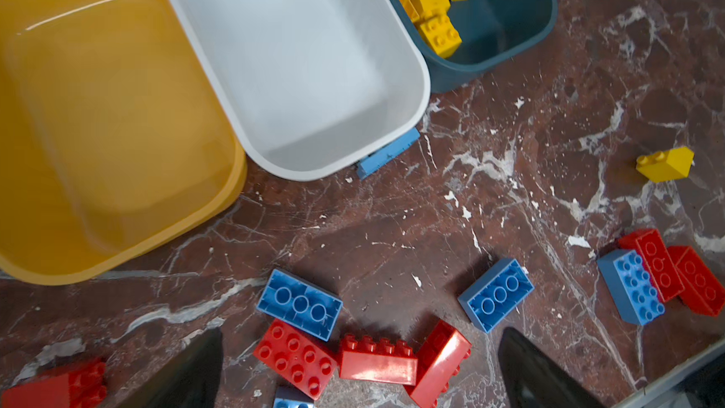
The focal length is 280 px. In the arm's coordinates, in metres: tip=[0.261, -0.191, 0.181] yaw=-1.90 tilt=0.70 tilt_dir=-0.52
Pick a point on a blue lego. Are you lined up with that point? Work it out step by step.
Blue lego: pixel (299, 302)
Going straight down, the gripper lands at: (329, 288)
Error right in the picture ~ -0.025 m
Error up in the picture ~ -0.010 m
Picture right, in the arm's axes = (cos(yaw), sin(yaw)) = (cos(-1.90), sin(-1.90)) = (-0.323, -0.946)
Picture up, in the arm's axes = (-sin(yaw), cos(yaw)) = (0.946, -0.323)
Move = error right * picture right + error up * picture up = -0.025 * (-0.323, -0.946) + (-0.010) * (0.946, -0.323) = (-0.001, 0.027) m
Goal = tip + move = (0.261, -0.191) + (-0.001, 0.027) = (0.260, -0.164) m
Length of the move = sqrt((-0.001)**2 + 0.027**2) = 0.027 m
Lined up (within 0.02 m)? 0.027 >= 0.02, so no
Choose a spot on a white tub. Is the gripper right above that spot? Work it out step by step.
White tub: pixel (291, 44)
Going straight down, the gripper lands at: (329, 288)
Error right in the picture ~ -0.043 m
Error up in the picture ~ 0.224 m
Picture right, in the arm's axes = (cos(yaw), sin(yaw)) = (cos(-1.90), sin(-1.90)) = (-0.323, -0.946)
Picture up, in the arm's axes = (-sin(yaw), cos(yaw)) = (0.946, -0.323)
Move = error right * picture right + error up * picture up = -0.043 * (-0.323, -0.946) + 0.224 * (0.946, -0.323) = (0.226, -0.032) m
Goal = tip + move = (0.261, -0.191) + (0.226, -0.032) = (0.487, -0.223) m
Length of the move = sqrt(0.226**2 + (-0.032)**2) = 0.228 m
Lined up (within 0.02 m)? 0.228 >= 0.02, so no
